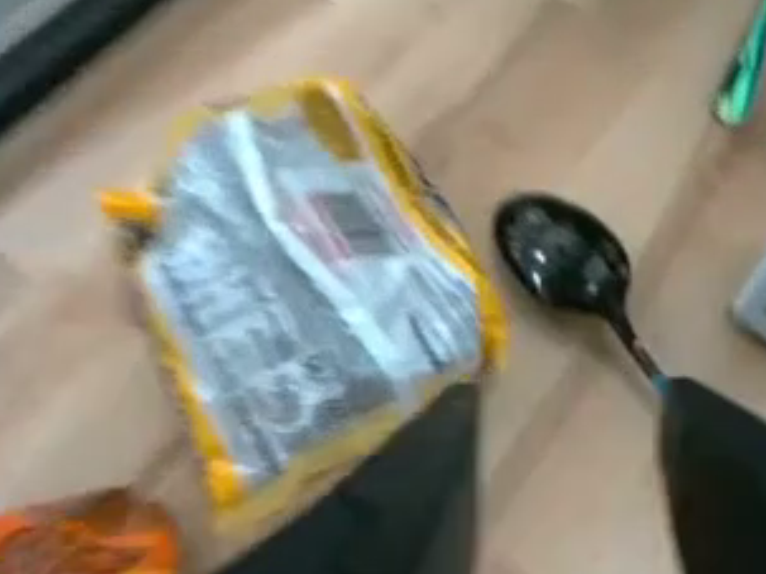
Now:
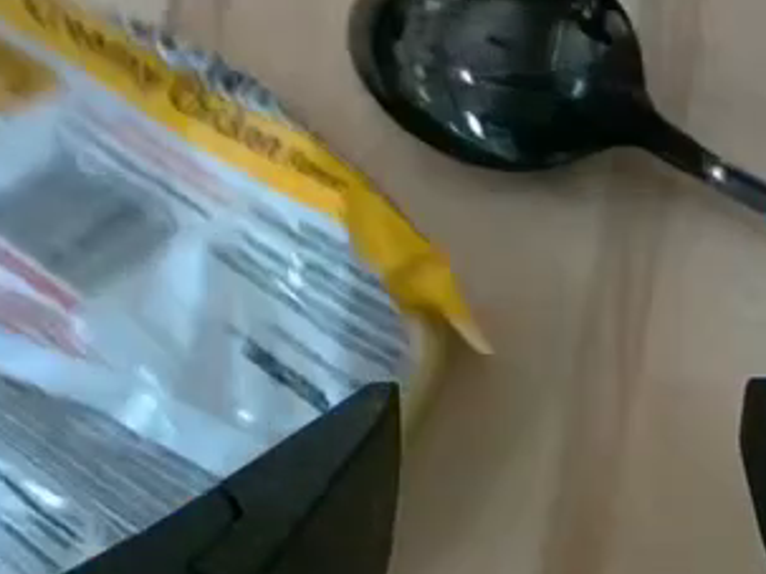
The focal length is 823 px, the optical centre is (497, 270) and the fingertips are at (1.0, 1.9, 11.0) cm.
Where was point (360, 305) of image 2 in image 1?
[467, 321]
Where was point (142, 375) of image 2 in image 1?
[363, 301]
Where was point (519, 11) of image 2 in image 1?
[578, 241]
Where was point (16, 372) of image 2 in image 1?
[307, 270]
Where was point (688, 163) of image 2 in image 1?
[627, 338]
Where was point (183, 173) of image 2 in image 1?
[404, 230]
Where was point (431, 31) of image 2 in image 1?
[528, 229]
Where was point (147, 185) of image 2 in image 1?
[388, 226]
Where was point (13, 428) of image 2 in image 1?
[291, 294]
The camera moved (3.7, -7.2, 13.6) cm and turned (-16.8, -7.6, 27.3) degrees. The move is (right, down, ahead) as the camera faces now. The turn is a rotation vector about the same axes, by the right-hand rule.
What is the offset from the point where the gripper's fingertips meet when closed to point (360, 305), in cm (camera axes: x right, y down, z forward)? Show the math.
Match in image 1: (467, 321)
Lens distortion: small
Corrected for the turn = (467, 321) rotated by (16.8, 7.6, -27.3) degrees = (543, 67)
Shift in y = 67 - 305 = -238 px
Pixels from centre = 67 - 270 = -203 px
Depth = (focal length * move down - pixels from centre * move ahead) / shift = (823 * (-7.2) - (-203) * 13.6) / (-238) = (-5925.6 - (-2760.8)) / (-238) = -3164.8 / (-238) = 13.3 cm
Right of the camera = (x - centre x) * depth / focal length = (360 - 497) * 13.3 / 823 = -2.2 cm
Down from the camera = (y - centre y) * depth / focal length = (305 - 270) * 13.3 / 823 = 0.6 cm
From the fingertips = (right, down, depth) - fingertips = (-2.2, 0.6, 13.3) - (1.0, 1.9, 11.0) = (-3.2, -1.3, 2.3) cm
Is that point where the fingertips would close? no
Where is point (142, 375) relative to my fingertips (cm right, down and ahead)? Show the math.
Match in image 1: (363, 301)
Lens distortion: small
Corrected for the turn = (363, 301) rotated by (16.8, 7.6, -27.3) degrees = (440, 99)
Shift in x = 440 - 142 = 298 px
Pixels from centre = 440 - 497 = -57 px
Depth = (focal length * move right - pixels from centre * move ahead) / shift = (823 * 3.7 - (-57) * 13.6) / 298 = (3045.1 - (-775.2)) / 298 = 3820.3 / 298 = 12.8 cm
Right of the camera = (x - centre x) * depth / focal length = (142 - 497) * 12.8 / 823 = -5.5 cm
Down from the camera = (y - centre y) * depth / focal length = (375 - 270) * 12.8 / 823 = 1.6 cm
From the fingertips = (right, down, depth) - fingertips = (-5.5, 1.6, 12.8) - (1.0, 1.9, 11.0) = (-6.5, -0.3, 1.8) cm
Is that point where the fingertips would close? no
